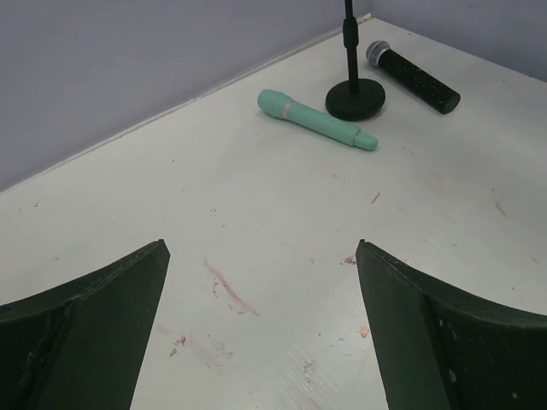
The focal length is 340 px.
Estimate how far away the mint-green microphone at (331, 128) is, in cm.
62.3
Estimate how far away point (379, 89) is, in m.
0.629
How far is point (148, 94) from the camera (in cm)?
64.8
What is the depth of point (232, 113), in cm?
65.7
